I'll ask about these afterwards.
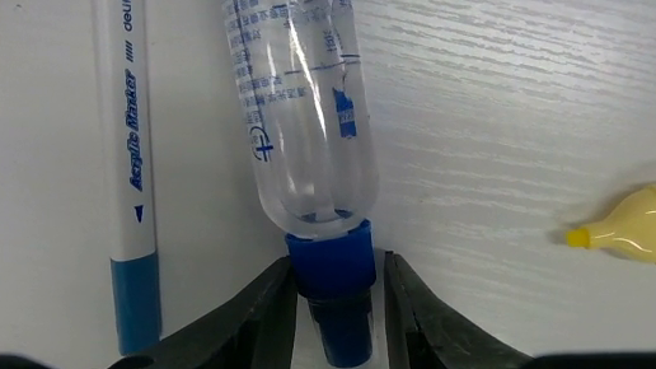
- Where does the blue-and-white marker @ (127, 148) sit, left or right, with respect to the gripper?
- Left, that's it.
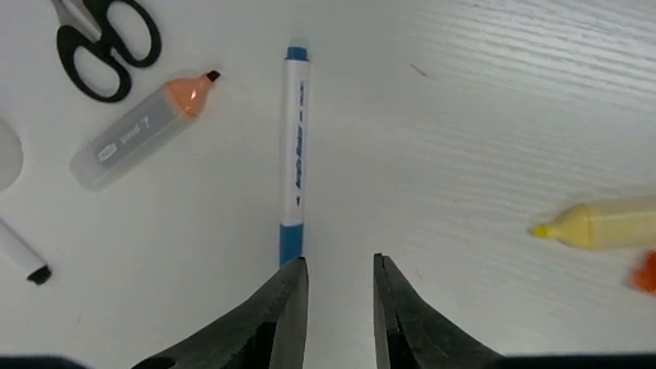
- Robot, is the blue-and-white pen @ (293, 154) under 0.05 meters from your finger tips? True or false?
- False
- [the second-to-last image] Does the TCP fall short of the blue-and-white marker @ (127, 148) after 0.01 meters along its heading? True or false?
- True
